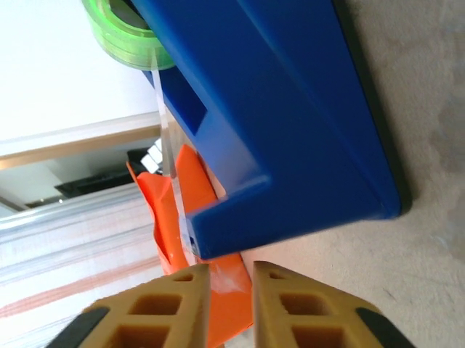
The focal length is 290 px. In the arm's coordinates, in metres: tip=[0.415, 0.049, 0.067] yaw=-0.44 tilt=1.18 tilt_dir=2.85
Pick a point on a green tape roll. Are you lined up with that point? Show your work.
Green tape roll: at (123, 34)
Where the gripper would land if it went straight down: (369, 226)
Error right in the image ≈ -0.053 m
Error up in the image ≈ 0.066 m
Image right, in the arm's axes = (cos(yaw), sin(yaw)) = (cos(-0.44), sin(-0.44)) = (0.905, -0.426)
Image up, in the arm's axes = (-sin(yaw), cos(yaw)) = (0.426, 0.905)
Move = error right × image right + error up × image up = -0.053 × (0.905, -0.426) + 0.066 × (0.426, 0.905) = (-0.020, 0.082) m
Target = tip + move = (0.415, 0.049) + (-0.020, 0.082) = (0.395, 0.131) m
Length of the move = √((-0.020)² + 0.082²) = 0.084 m
Lined up (within 0.02 m)? 0.084 ≥ 0.02, so no
